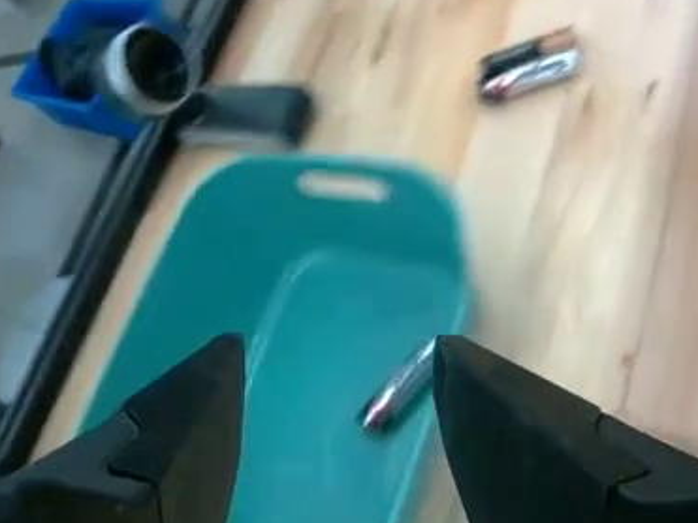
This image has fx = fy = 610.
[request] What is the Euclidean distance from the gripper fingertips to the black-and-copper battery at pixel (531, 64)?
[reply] Approx. 0.266 m
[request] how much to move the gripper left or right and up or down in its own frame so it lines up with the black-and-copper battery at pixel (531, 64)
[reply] Right 0.116 m / up 0.043 m
